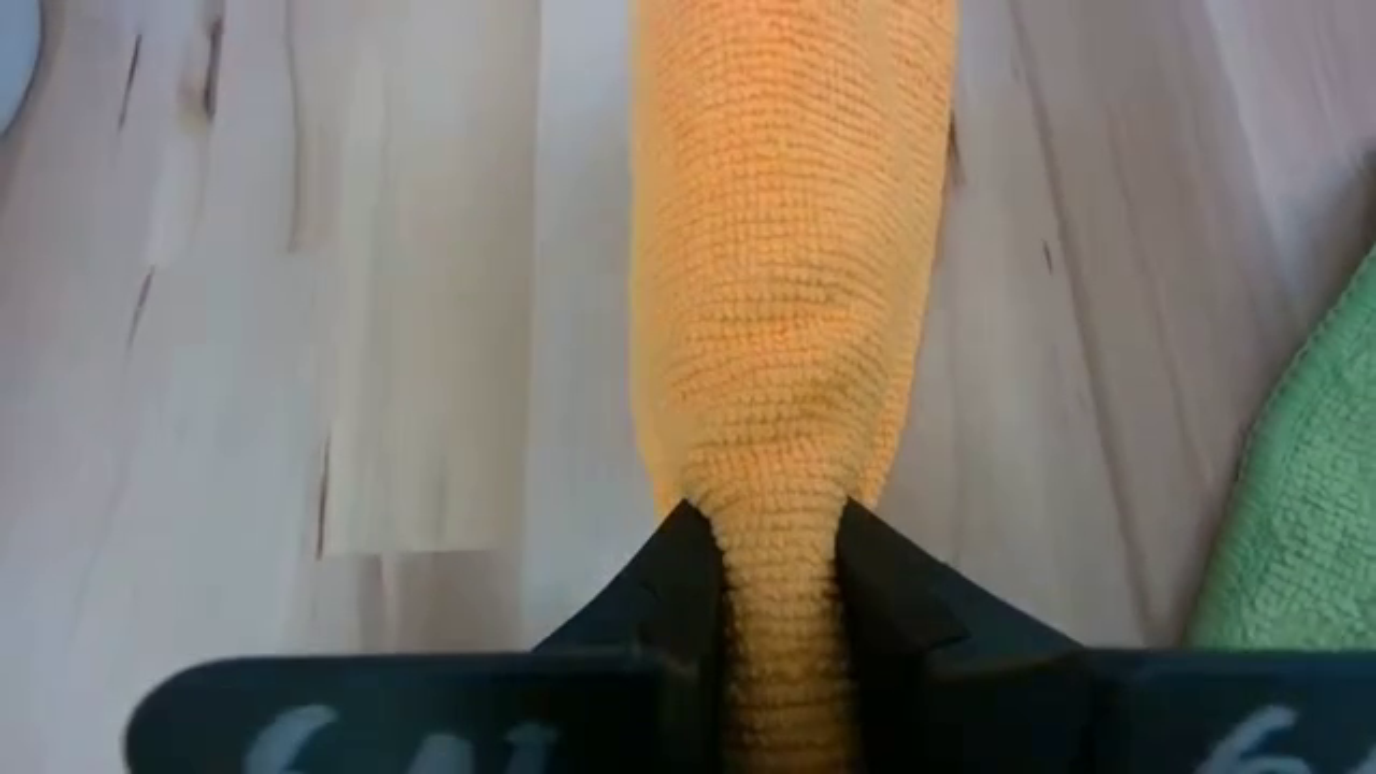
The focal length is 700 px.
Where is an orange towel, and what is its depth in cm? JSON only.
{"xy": [790, 99], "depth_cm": 9.1}
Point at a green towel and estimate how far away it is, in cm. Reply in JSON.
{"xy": [1286, 598], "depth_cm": 10.0}
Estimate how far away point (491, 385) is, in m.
0.126
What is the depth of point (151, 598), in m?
0.123
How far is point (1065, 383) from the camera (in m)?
0.115
